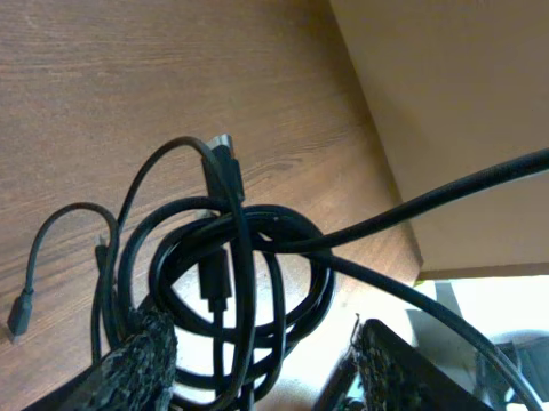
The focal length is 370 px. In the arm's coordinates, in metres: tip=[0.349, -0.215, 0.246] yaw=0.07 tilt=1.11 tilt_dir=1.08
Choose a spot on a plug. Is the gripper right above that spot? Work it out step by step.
Plug: pixel (18, 319)
Spot straight below the gripper: (2, 350)
Offset right in the image ≈ 0.005 m
Offset up in the image ≈ 0.022 m
Image right, in the arm's axes = (cos(yaw), sin(yaw)) = (cos(0.07), sin(0.07)) = (0.998, 0.070)
Image up, in the arm's axes = (-sin(yaw), cos(yaw)) = (-0.070, 0.998)
Move = offset right * image right + offset up * image up = 0.005 * (0.998, 0.070) + 0.022 * (-0.070, 0.998) = (0.003, 0.022) m
New position = tip + move = (0.349, -0.215) + (0.003, 0.022) = (0.352, -0.193) m
Distance to move = sqrt(0.003^2 + 0.022^2) = 0.022 m
Lined up (within 0.02 m)? 0.022 >= 0.02, so no
